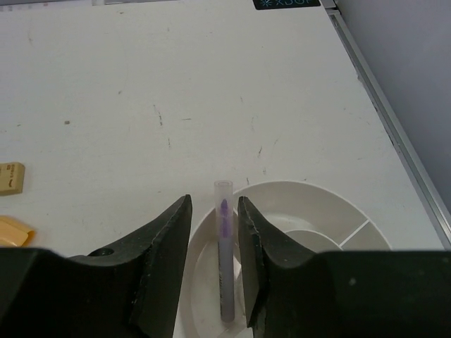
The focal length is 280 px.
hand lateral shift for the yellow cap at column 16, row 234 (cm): 19.0 left
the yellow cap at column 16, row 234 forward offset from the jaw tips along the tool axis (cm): 3.4
